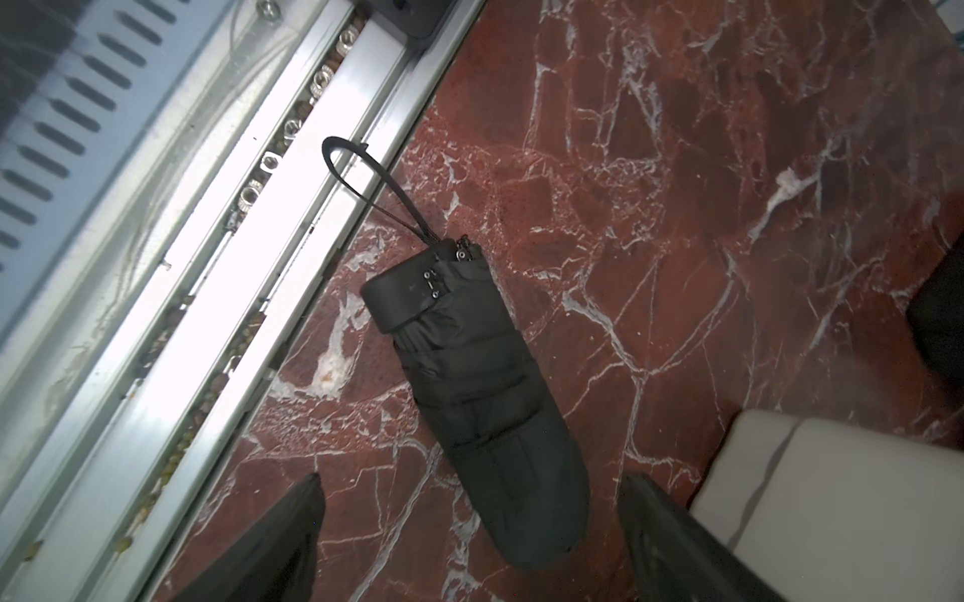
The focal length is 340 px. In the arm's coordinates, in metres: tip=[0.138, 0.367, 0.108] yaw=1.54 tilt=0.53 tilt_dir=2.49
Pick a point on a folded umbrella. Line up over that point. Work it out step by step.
Folded umbrella: pixel (479, 396)
Where the gripper would land: (431, 409)
Error right in the image: about 0.021 m
Error up in the image: about 0.006 m
Image right, in the arm's axes = (cos(yaw), sin(yaw)) = (cos(1.54), sin(1.54)) = (0.031, 1.000)
Image up, in the arm's axes = (-sin(yaw), cos(yaw)) = (-1.000, 0.031)
Move = error right * image right + error up * image up = 0.021 * (0.031, 1.000) + 0.006 * (-1.000, 0.031) = (-0.005, 0.021) m
Goal = tip + move = (0.138, 0.367) + (-0.005, 0.021) = (0.133, 0.388) m
Length of the move = sqrt((-0.005)^2 + 0.021^2) = 0.022 m
Lined up before the move (within 0.02 m)? 0.022 >= 0.02, so no
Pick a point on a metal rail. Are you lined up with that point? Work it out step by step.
Metal rail: pixel (292, 219)
Where the gripper would land: (431, 409)
Error right in the image: about -0.063 m
Error up in the image: about 0.082 m
Image right, in the arm's axes = (cos(yaw), sin(yaw)) = (cos(1.54), sin(1.54)) = (0.031, 1.000)
Image up, in the arm's axes = (-sin(yaw), cos(yaw)) = (-1.000, 0.031)
Move = error right * image right + error up * image up = -0.063 * (0.031, 1.000) + 0.082 * (-1.000, 0.031) = (-0.084, -0.060) m
Goal = tip + move = (0.138, 0.367) + (-0.084, -0.060) = (0.054, 0.307) m
Length of the move = sqrt((-0.084)^2 + (-0.060)^2) = 0.103 m
Lined up (within 0.02 m)? 0.103 >= 0.02, so no
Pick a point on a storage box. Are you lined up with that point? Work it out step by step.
Storage box: pixel (835, 495)
Where the gripper would land: (431, 409)
Error right in the image: about 0.204 m
Error up in the image: about -0.049 m
Image right, in the arm's axes = (cos(yaw), sin(yaw)) = (cos(1.54), sin(1.54)) = (0.031, 1.000)
Image up, in the arm's axes = (-sin(yaw), cos(yaw)) = (-1.000, 0.031)
Move = error right * image right + error up * image up = 0.204 * (0.031, 1.000) + (-0.049) * (-1.000, 0.031) = (0.055, 0.202) m
Goal = tip + move = (0.138, 0.367) + (0.055, 0.202) = (0.193, 0.569) m
Length of the move = sqrt(0.055^2 + 0.202^2) = 0.209 m
Lined up (within 0.02 m)? 0.209 >= 0.02, so no
